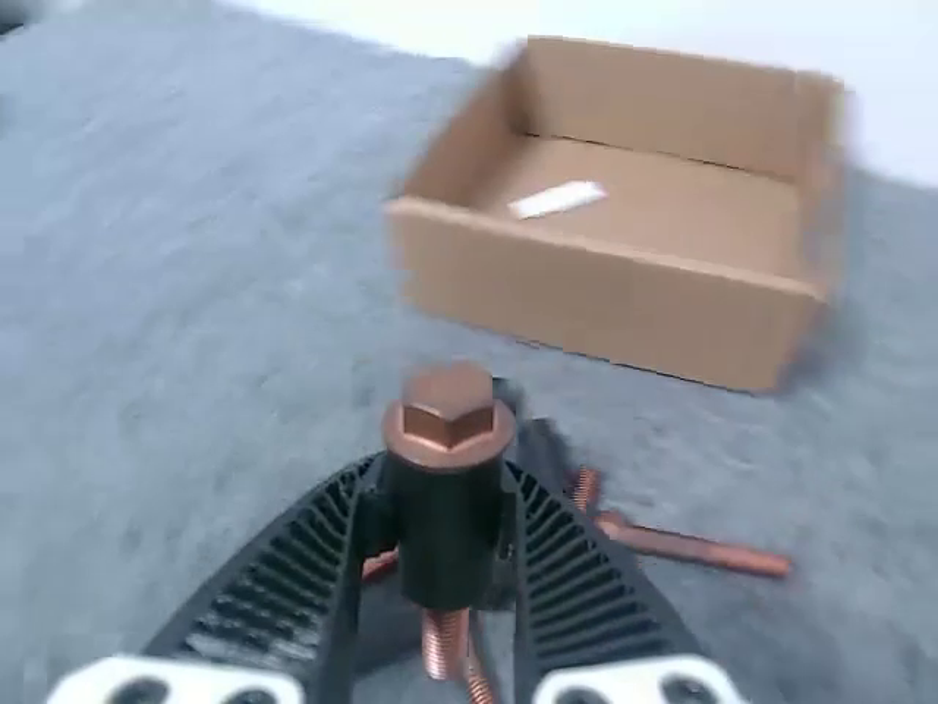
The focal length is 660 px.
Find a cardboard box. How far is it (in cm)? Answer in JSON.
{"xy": [698, 272], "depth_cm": 26.2}
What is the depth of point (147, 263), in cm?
37.9
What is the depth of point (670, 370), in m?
0.311
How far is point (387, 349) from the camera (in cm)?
33.2
